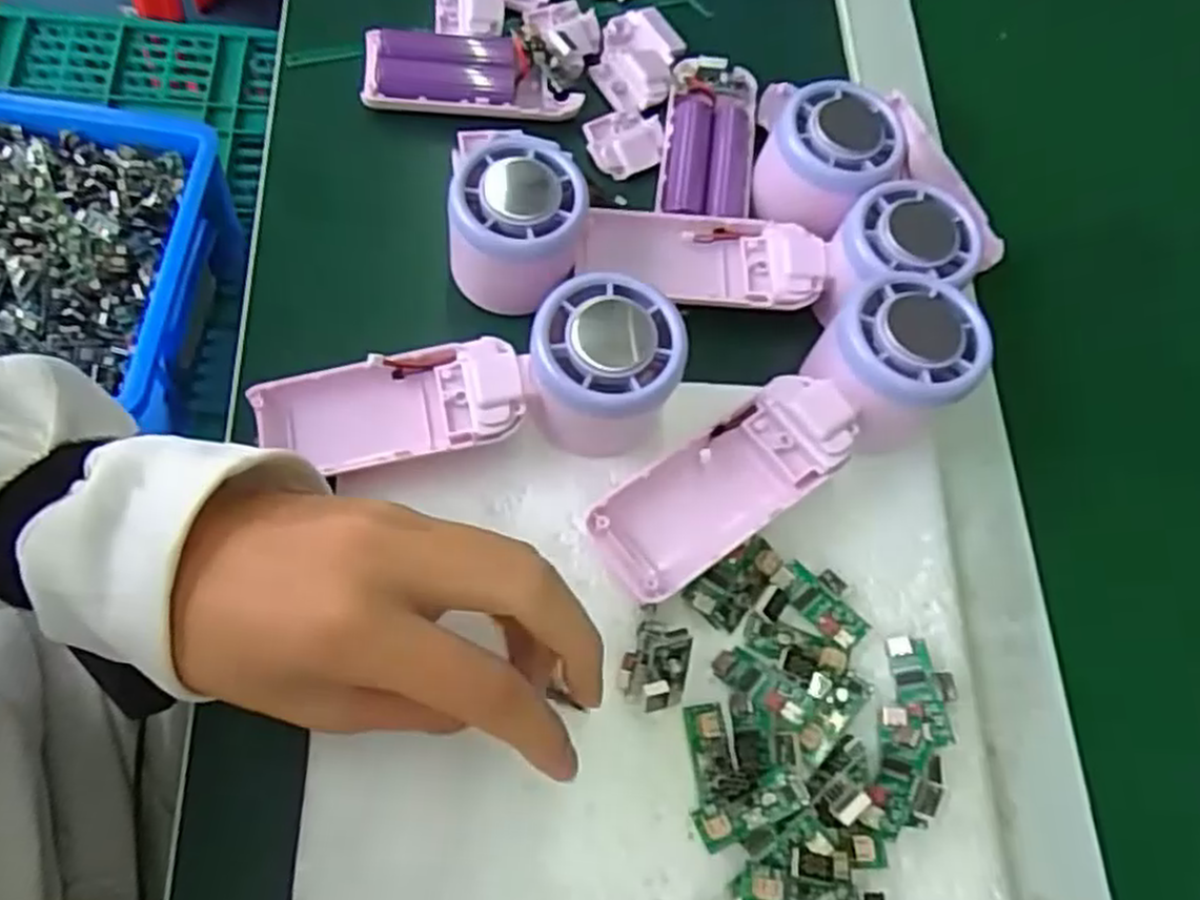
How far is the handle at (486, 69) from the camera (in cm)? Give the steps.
Edge pixels: (361, 82), (584, 96)
True span: about 11.0 cm
Apparent span = sqrt((584 - 361)^2 + (96 - 82)^2) = 223 px
Focal length: about 820 px
Distance = focal length * true span / apparent span = 820 * 11.0 / 223 = 40.4 cm
